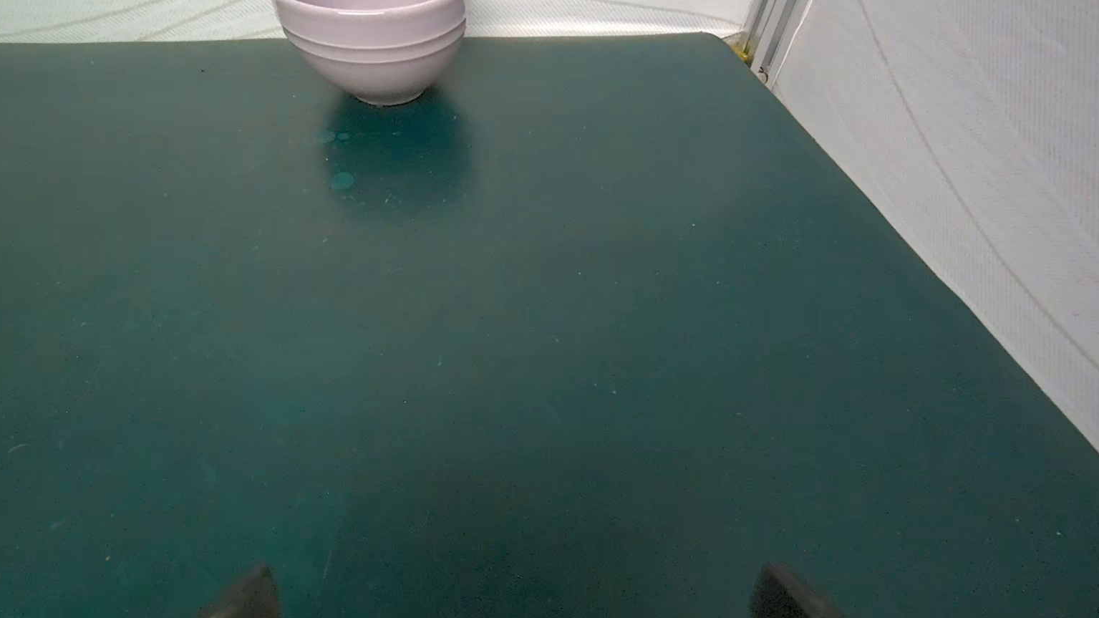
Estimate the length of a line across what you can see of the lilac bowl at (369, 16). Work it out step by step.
Real span ≈ 11.6 cm
Edges: (275, 11), (465, 28)
Span in pixels = √((465 − 275)² + (28 − 11)²) = 191 px
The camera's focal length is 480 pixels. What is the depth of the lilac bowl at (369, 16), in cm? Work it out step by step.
Depth = focal length × real span / span in pixels = 480 × 11.6 / 191 = 29.2 cm
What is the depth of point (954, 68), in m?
0.297
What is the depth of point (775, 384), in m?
0.217
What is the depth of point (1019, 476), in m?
0.195
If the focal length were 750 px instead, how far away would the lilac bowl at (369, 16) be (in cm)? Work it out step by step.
Depth = focal length × real span / span in pixels = 750 × 11.6 / 191 = 45.5 cm
